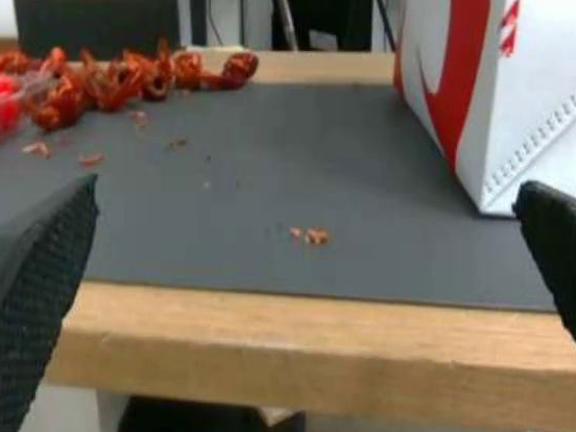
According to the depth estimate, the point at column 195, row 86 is 563 millimetres from the camera.
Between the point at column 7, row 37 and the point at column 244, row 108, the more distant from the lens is the point at column 7, row 37.
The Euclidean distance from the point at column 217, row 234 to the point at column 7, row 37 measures 747 millimetres.
